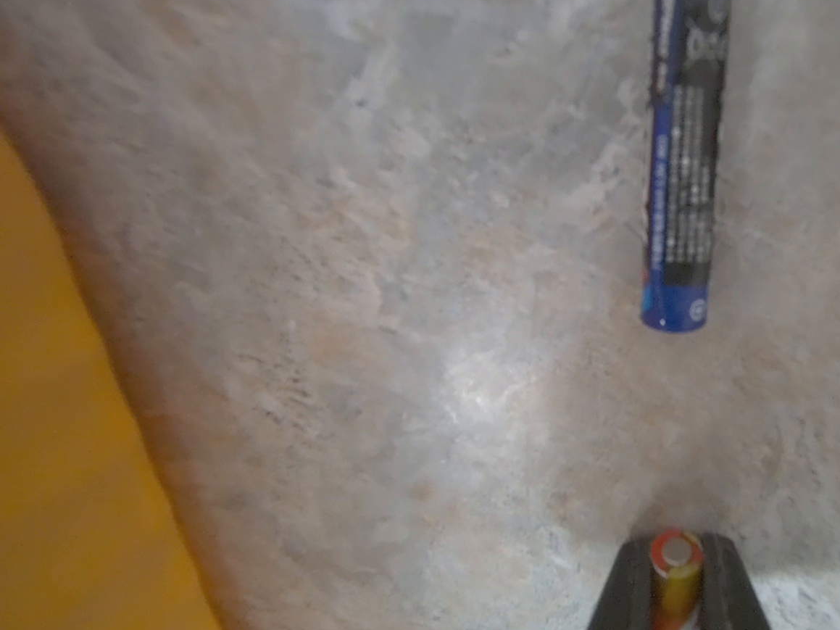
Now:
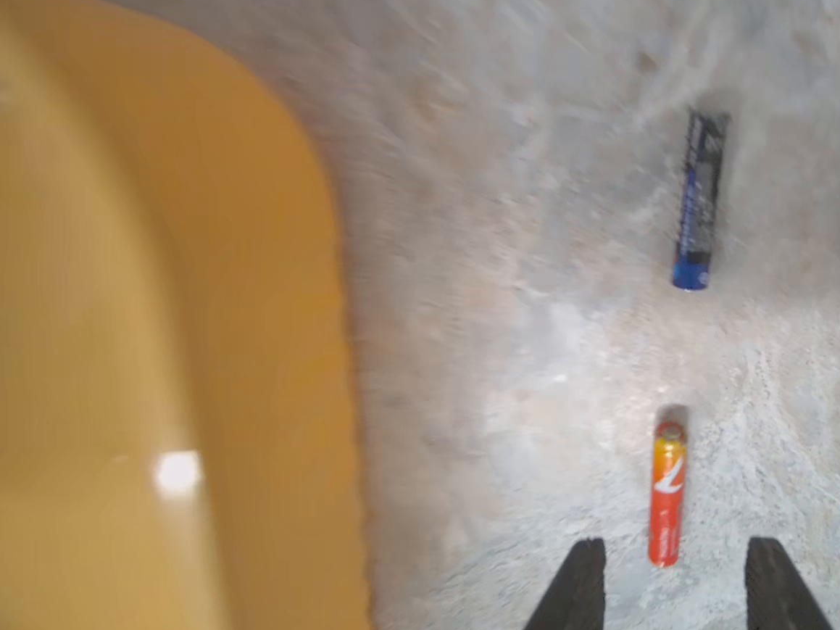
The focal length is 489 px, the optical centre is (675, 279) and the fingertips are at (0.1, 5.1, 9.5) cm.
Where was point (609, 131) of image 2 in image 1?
[510, 40]
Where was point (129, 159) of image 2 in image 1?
out of view
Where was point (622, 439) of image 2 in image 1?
[585, 551]
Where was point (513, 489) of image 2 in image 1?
[430, 618]
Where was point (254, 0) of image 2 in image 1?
out of view
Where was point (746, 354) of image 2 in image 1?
[781, 425]
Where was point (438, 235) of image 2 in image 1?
[243, 246]
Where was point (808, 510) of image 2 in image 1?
out of view
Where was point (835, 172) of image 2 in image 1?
out of view
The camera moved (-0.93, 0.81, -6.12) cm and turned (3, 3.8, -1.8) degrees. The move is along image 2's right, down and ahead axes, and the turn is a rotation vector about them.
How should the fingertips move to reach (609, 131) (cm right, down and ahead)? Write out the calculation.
Same point in image 1: (510, 40)
Lens distortion: small
With the camera's turn undone = (510, 40) rotated by (-3, -3.8, 1.8) degrees = (485, 60)
Shift in x = 485 - 609 = -124 px
Pixels from centre = 485 - 675 = -190 px
Depth = (focal length × move right - pixels from centre × move ahead) / shift = (489 × (-0.93) - (-190) × (-6.12)) / (-124) = (-454.77 - 1162.8) / (-124) = -1617.57 / (-124) = 13.0 cm
Right of the camera ≈ -1.8 cm
Down from the camera ≈ -3.7 cm
From the fingertips = (right, down, depth) - fingertips = (-1.8, -3.7, 13.0) - (0.1, 5.1, 9.5) = (-1.9, -8.8, 3.5) cm
Between the fingers? no
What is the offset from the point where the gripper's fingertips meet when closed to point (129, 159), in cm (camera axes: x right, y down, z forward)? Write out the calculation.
Same point in image 1: out of view, so can't triangulate
Depth by eye ≈ 8.0 cm
Right of the camera = (x - centre x) × depth / focal length = (129 - 675) × 8.0 / 489 = -8.9 cm
Down from the camera = (y - centre y) × depth / focal length = (159 - 279) × 8.0 / 489 = -2.0 cm
From the fingertips = (right, down, depth) - fingertips = (-8.9, -2.0, 8.0) - (0.1, 5.1, 9.5) = (-9.0, -7.1, -1.5) cm
Between the fingers? no
